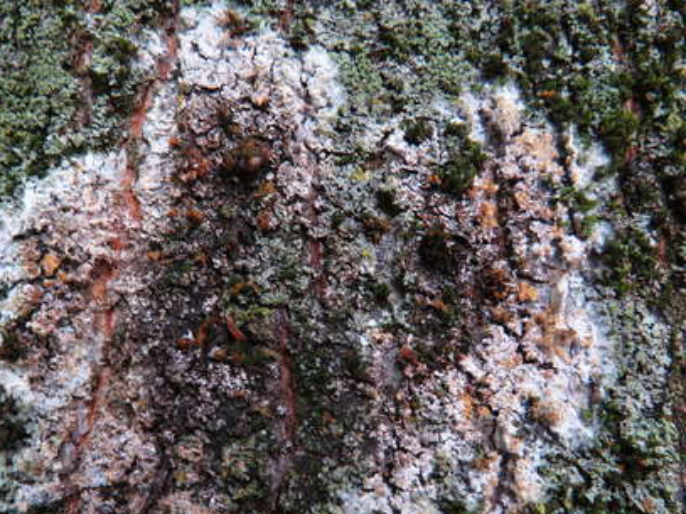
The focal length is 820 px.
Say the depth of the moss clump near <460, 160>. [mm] 165 mm
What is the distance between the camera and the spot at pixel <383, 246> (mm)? 163 mm
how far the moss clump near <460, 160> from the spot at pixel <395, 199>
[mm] 16 mm
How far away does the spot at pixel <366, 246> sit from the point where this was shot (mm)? 163 mm
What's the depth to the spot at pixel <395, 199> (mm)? 164 mm
